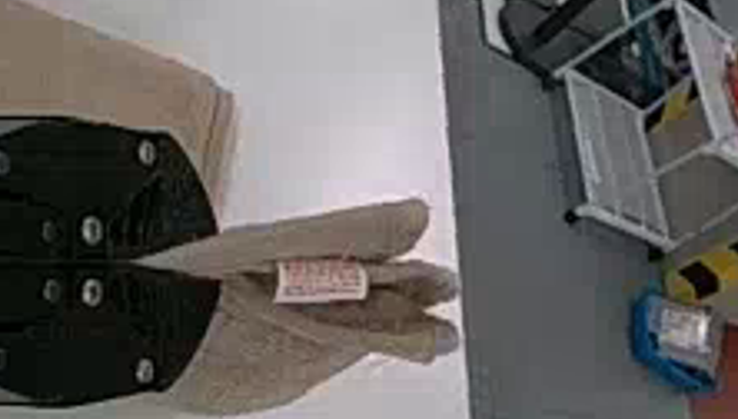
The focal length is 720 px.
Estimate the camera's range to the spot at 274,214. Give it in millimetres. -> 468 mm.
Determine the distance from the spot at 546,81 to the spot at 457,417. Give it in millimetres. -> 2001 mm.
Is the spot at 184,28 nearer the camera than the spot at 14,237, or is it the reverse? -> The spot at 14,237.
Depth of the spot at 457,417 from the viewer? Give it in millimetres. -> 467 mm.
